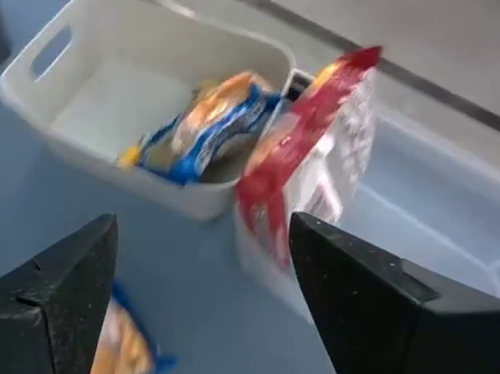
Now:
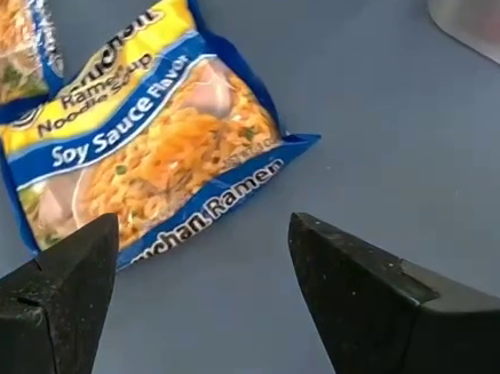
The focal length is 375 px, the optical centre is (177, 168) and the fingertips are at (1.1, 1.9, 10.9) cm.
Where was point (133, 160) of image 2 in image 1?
out of view
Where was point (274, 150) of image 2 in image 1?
[148, 373]
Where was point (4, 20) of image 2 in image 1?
out of view
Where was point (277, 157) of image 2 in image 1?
out of view
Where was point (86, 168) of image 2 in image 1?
out of view
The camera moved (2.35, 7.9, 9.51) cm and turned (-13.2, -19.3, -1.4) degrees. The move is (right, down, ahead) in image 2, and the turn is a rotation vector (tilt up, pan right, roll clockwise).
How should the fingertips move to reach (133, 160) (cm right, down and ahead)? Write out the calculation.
Match in image 1: out of view, so can't triangulate
Depth ≈ 16.3 cm
Right of the camera = (x - centre x) · depth / focal length = (133 - 177) · 16.3 / 375 = -1.9 cm
Down from the camera = (y - centre y) · depth / focal length = (160 - 168) · 16.3 / 375 = -0.3 cm
Offset = (right, down, depth) - fingertips = (-1.9, -0.3, 16.3) - (1.1, 1.9, 10.9) = (-3.0, -2.2, 5.4) cm
Between the fingers? no
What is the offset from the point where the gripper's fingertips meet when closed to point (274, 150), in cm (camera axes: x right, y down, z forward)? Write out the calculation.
Match in image 1: (148, 373)
Lens distortion: small
Without the rotation = (148, 373) rotated by (13.2, 19.3, 1.4) degrees = (270, 276)
Shift in y = 276 - 150 = 126 px
Pixels from centre = 276 - 168 = 108 px
Depth = (focal length · move down - pixels from centre · move ahead) / shift = (375 · 7.9 - 108 · 9.51) / 126 = (2962.5 - 1027.08) / 126 = 1935.42 / 126 = 15.4 cm
Right of the camera = (x - centre x) · depth / focal length = (274 - 177) · 15.4 / 375 = 4.0 cm
Down from the camera = (y - centre y) · depth / focal length = (150 - 168) · 15.4 / 375 = -0.7 cm
Offset = (right, down, depth) - fingertips = (4.0, -0.7, 15.4) - (1.1, 1.9, 10.9) = (2.9, -2.6, 4.5) cm
Between the fingers? no
